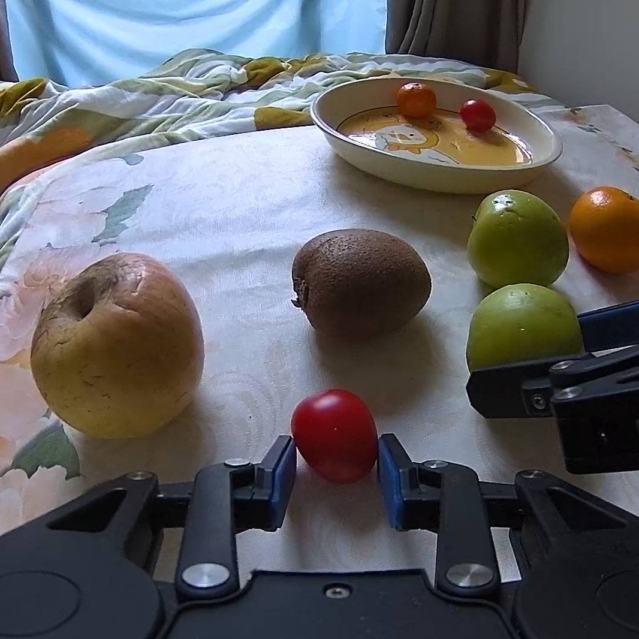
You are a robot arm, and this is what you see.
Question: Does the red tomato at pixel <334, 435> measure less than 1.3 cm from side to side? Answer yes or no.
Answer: no

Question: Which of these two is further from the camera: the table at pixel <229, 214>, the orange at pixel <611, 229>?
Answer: Farther: the table

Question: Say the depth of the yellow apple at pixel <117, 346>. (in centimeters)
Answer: The camera is 12.9 cm from the yellow apple at pixel <117, 346>.

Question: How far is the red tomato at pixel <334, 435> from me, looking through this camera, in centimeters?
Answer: Depth: 13.9 cm.

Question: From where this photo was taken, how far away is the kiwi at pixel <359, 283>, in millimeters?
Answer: 177 mm from the camera.

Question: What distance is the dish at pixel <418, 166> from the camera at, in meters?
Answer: Its depth is about 0.248 m.

